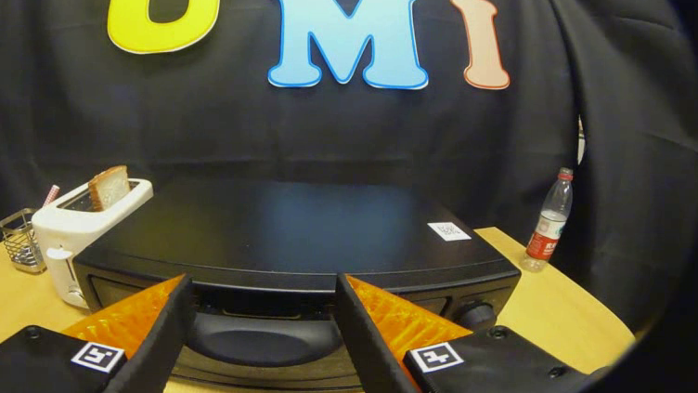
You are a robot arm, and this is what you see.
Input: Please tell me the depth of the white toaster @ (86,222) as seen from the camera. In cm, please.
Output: 23.6 centimetres.
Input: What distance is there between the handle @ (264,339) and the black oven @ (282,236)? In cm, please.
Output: About 10.2 centimetres.
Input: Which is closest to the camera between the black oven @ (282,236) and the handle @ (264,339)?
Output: The handle is closer to the camera.
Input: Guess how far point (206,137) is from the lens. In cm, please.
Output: I'd say 54.9 centimetres.
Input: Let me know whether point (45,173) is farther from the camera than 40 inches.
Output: no
